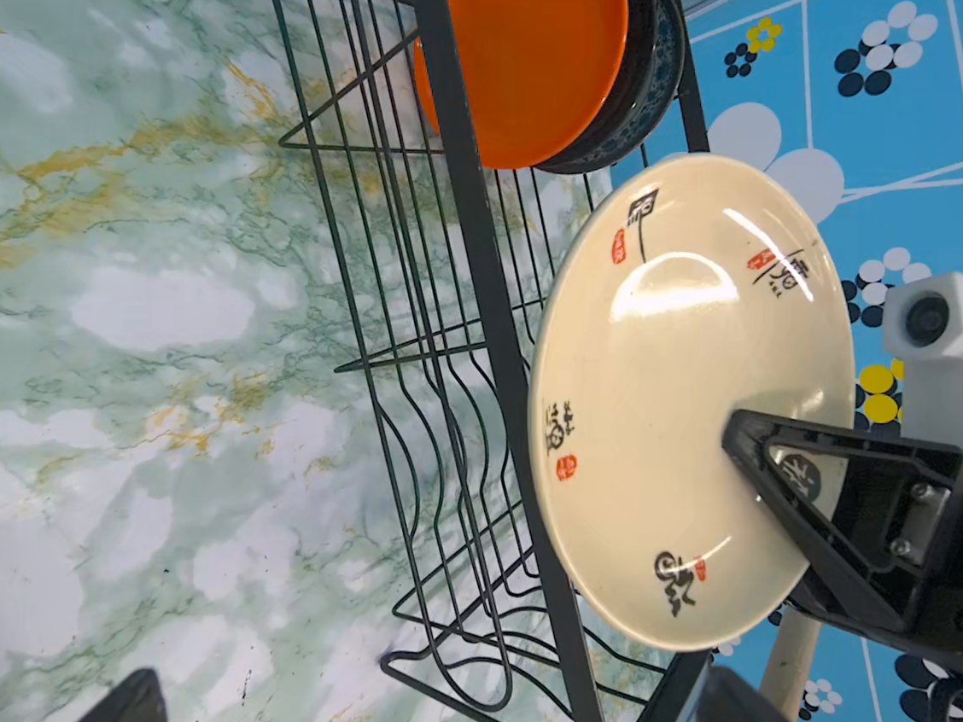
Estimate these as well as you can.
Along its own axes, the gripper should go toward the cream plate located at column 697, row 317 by 4.2 inches to the right and 0.3 inches up.
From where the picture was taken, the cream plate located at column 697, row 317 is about 8.7 inches away.
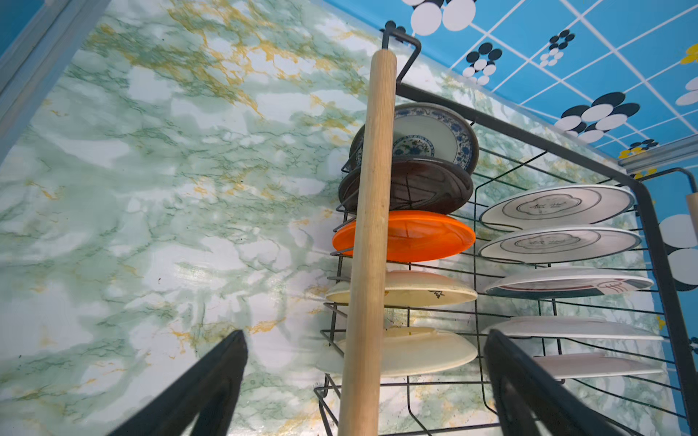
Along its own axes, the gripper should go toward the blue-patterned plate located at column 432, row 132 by 3.1 inches to the right and 1.3 inches up.
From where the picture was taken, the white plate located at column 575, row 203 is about 13.4 inches away.
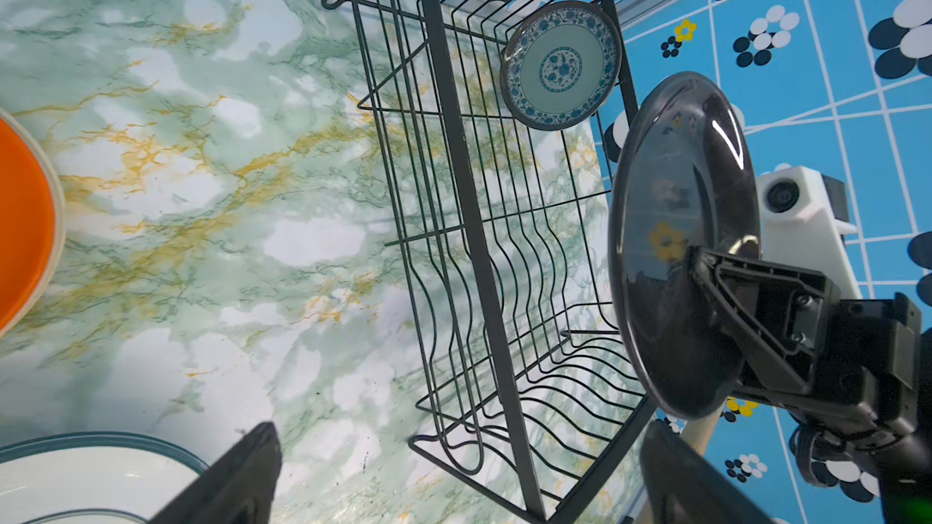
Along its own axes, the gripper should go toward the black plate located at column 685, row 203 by 5.0 inches to the right and 0.2 inches up.
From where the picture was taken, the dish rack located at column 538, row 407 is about 19.3 inches away.
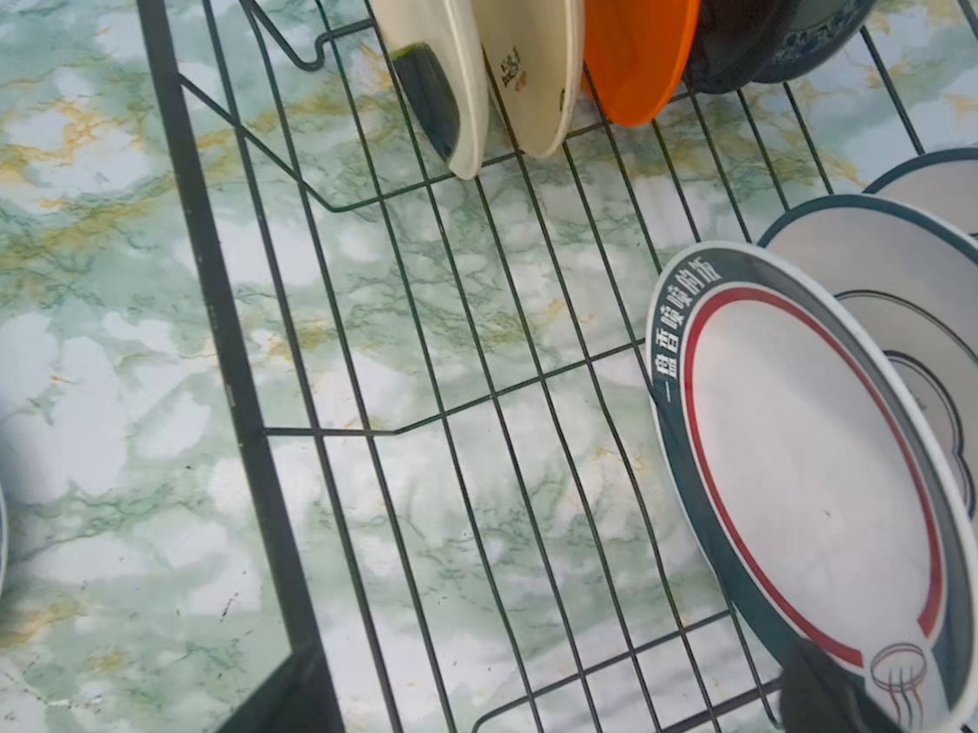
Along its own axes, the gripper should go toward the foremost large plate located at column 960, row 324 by 5.5 inches to the right and 0.3 inches up.
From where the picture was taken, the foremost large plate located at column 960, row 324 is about 7.7 inches away.
